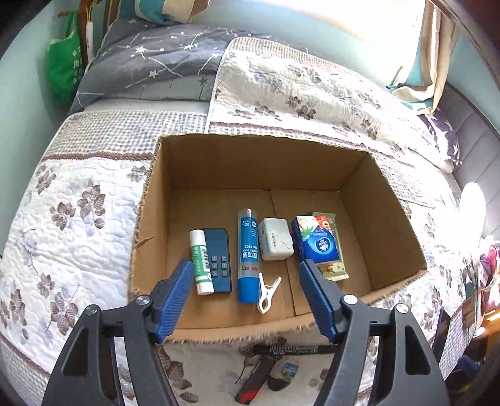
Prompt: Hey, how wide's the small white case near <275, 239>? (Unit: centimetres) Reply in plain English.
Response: The estimated width of the small white case near <275, 239> is 4.4 cm.

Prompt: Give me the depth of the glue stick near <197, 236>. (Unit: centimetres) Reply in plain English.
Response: The glue stick near <197, 236> lies at roughly 23.1 cm from the camera.

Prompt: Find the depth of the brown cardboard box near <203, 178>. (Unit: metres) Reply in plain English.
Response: The brown cardboard box near <203, 178> appears at a camera distance of 0.278 m.

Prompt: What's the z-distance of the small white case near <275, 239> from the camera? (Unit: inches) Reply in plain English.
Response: Seen from the camera, the small white case near <275, 239> lies at a depth of 9.6 in.

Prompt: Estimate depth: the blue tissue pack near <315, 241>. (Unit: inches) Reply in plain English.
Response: The depth of the blue tissue pack near <315, 241> is 9.4 in.

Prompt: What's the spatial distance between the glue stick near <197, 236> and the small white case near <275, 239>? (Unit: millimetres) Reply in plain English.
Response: A straight line from the glue stick near <197, 236> to the small white case near <275, 239> would be 99 mm long.

